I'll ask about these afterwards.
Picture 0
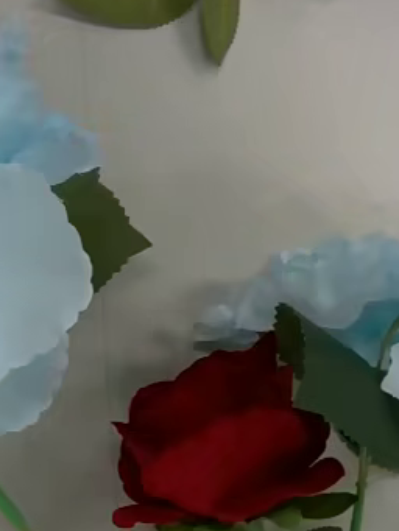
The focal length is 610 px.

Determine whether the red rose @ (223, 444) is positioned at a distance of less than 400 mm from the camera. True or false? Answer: true
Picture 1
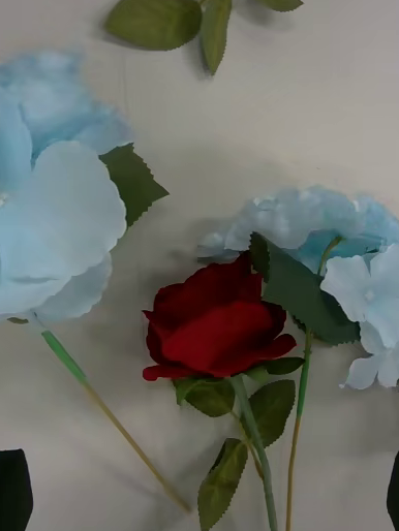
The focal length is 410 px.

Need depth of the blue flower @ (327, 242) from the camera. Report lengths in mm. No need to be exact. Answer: ~246 mm
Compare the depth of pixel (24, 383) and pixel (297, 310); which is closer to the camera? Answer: pixel (297, 310)
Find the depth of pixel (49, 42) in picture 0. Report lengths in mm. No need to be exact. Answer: ~280 mm
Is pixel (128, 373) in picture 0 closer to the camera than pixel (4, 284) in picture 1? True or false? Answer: false
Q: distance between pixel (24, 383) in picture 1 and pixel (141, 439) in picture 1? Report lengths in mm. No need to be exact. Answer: ~80 mm
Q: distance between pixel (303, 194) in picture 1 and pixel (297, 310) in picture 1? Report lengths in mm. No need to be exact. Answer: ~90 mm
